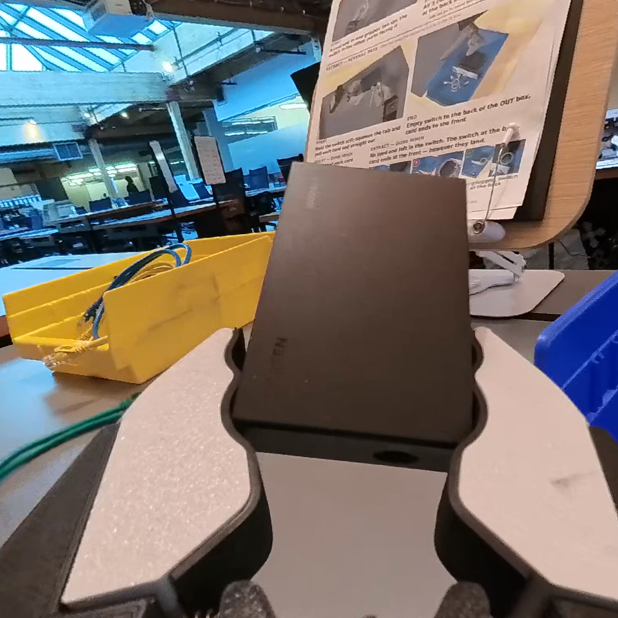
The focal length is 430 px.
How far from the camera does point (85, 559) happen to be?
0.211ft

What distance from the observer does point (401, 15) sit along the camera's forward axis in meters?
0.492

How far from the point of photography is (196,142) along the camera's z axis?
10.699 ft

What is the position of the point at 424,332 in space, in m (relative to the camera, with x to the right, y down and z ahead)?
(0.028, 0.006, 0.100)

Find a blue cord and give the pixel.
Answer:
(127, 275)

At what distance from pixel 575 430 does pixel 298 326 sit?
6.4 centimetres

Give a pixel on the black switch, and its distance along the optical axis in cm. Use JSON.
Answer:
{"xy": [369, 305], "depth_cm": 10.5}

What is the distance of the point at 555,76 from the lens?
359mm

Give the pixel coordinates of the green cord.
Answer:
(45,447)

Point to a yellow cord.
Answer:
(79, 347)

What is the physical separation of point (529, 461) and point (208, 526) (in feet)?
0.190

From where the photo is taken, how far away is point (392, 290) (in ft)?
0.351

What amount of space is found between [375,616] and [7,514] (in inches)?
10.42

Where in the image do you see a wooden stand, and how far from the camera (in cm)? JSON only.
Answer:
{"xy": [593, 90], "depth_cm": 33.7}

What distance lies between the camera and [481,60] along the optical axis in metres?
0.411

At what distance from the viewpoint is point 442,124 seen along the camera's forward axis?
429 millimetres

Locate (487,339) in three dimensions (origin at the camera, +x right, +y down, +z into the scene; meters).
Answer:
(0.049, 0.009, 0.112)

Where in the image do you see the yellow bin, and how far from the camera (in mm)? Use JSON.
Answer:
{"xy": [168, 311], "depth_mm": 489}

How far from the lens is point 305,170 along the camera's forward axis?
0.131 metres
